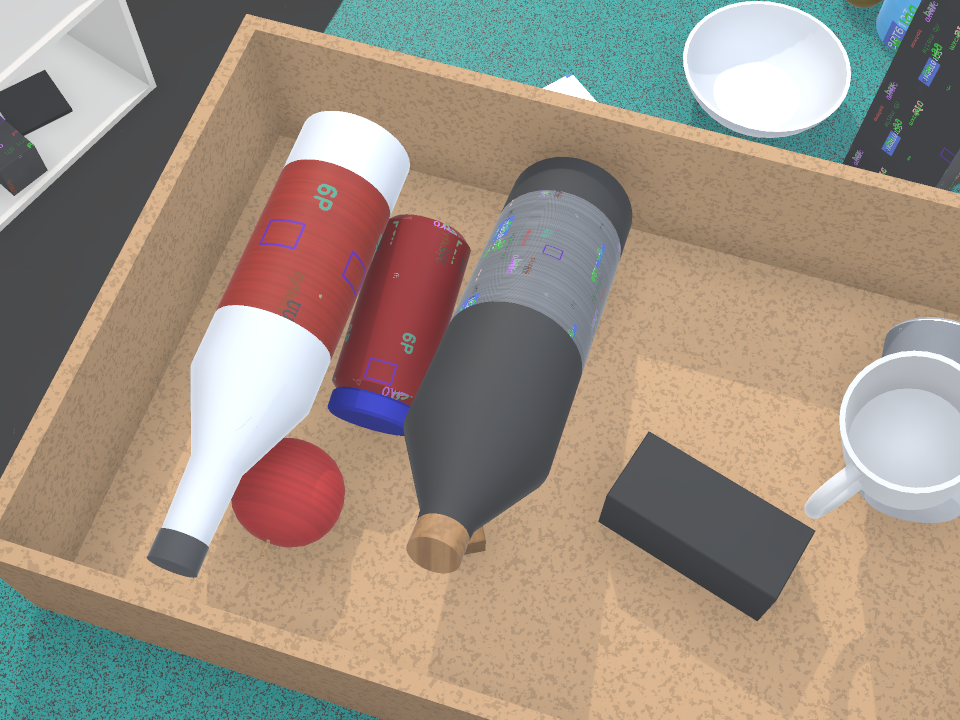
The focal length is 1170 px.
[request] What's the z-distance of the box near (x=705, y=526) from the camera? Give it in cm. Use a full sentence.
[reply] The box near (x=705, y=526) lies at roughly 71.0 cm from the camera.
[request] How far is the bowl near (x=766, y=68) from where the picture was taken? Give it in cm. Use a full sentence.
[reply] The distance from the camera to the bowl near (x=766, y=68) is 93.6 cm.
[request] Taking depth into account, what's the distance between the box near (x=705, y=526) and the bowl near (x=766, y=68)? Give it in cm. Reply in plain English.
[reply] Straight-line distance, the box near (x=705, y=526) to the bowl near (x=766, y=68): 41.5 cm.
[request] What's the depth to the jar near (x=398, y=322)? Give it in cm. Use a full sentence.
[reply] The jar near (x=398, y=322) appears at a camera distance of 74.8 cm.
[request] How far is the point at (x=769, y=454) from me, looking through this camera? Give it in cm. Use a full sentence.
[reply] Judging by eye, the point at (x=769, y=454) is 78.8 cm from the camera.
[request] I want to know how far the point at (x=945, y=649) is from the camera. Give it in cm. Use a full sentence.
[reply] The image puts the point at (x=945, y=649) at a depth of 73.0 cm.
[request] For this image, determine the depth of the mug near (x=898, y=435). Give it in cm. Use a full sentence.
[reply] The estimated depth of the mug near (x=898, y=435) from the camera is 71.7 cm.
